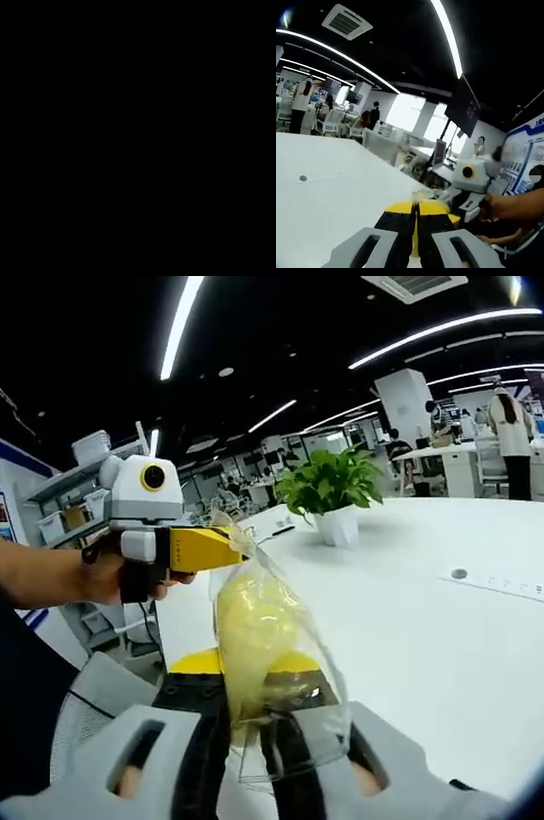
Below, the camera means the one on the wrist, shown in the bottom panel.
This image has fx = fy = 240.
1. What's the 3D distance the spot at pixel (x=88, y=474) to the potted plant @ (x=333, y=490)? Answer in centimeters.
251.6 cm
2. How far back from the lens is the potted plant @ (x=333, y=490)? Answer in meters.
0.693 m
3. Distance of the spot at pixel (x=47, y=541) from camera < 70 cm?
no
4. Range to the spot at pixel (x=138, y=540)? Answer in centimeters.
14.6 cm
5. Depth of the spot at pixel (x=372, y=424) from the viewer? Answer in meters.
4.815 m
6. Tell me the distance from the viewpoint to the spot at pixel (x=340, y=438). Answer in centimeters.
514.1 cm
